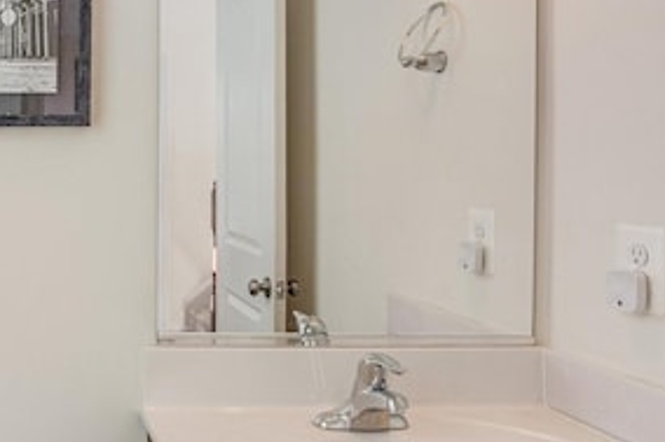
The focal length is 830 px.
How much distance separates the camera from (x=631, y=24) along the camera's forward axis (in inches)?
51.3

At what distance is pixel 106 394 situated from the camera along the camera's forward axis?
1.40m

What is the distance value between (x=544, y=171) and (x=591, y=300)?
0.77 ft

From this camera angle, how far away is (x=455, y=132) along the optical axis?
1.51m

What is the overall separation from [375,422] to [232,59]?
0.64 metres

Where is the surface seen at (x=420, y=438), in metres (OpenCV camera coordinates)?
(0.13, 0.33, 1.32)

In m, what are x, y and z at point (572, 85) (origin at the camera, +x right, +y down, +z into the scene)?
(0.38, -0.22, 1.44)

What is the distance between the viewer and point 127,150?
4.56 ft

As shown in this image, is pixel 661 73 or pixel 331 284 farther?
pixel 331 284

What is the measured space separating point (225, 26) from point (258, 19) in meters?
0.06

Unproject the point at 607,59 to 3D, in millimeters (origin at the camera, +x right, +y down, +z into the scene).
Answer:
(409, -248, 1357)

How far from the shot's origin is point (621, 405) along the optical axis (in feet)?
4.35

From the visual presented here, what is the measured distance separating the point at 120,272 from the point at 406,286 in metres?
0.50

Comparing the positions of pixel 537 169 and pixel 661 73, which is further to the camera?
pixel 537 169

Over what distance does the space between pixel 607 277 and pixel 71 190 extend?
862 millimetres

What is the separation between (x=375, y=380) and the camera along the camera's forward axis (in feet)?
4.36

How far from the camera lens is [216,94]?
141 cm

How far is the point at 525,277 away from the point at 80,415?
2.65 ft

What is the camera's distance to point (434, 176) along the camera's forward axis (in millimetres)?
1511

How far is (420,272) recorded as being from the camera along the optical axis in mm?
1507
